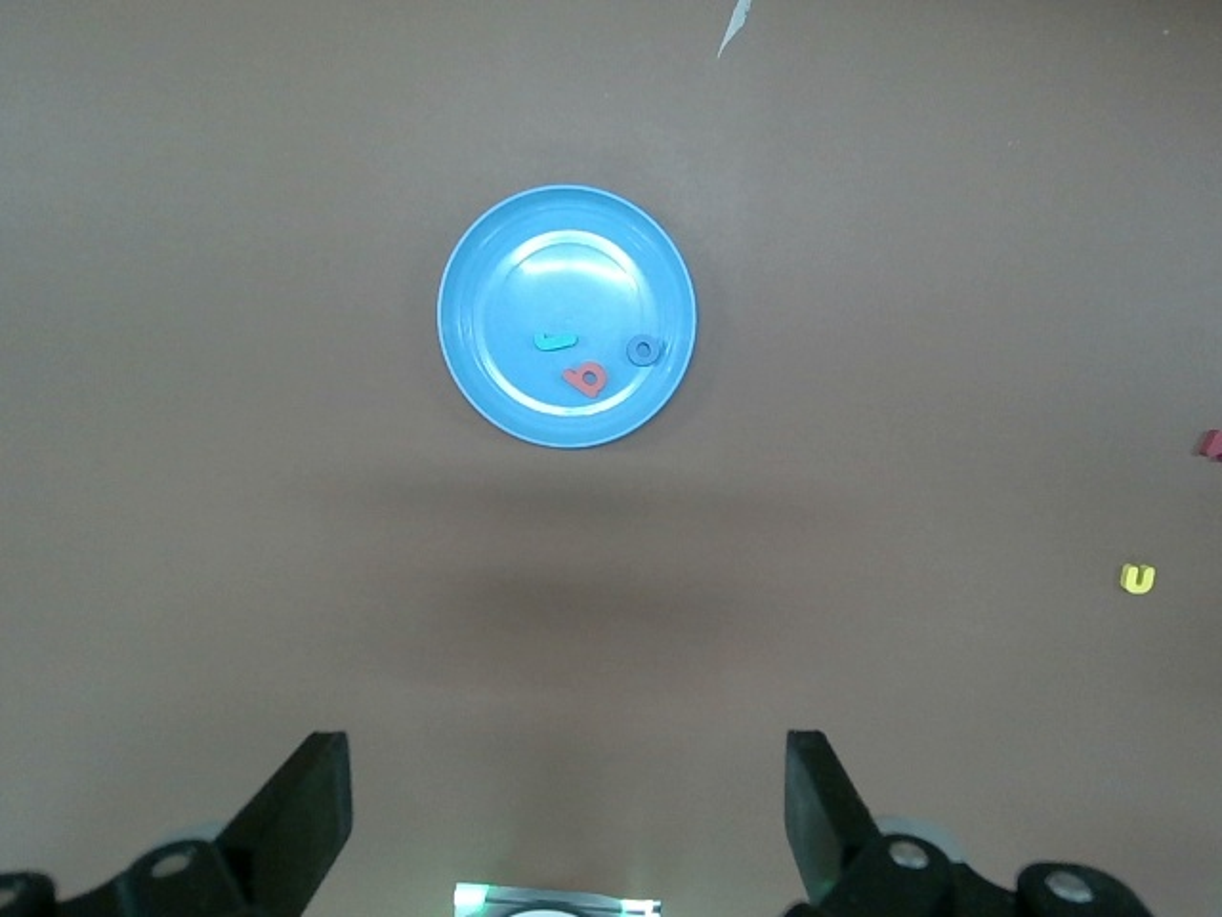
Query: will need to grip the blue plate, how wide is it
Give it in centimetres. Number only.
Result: 20.0
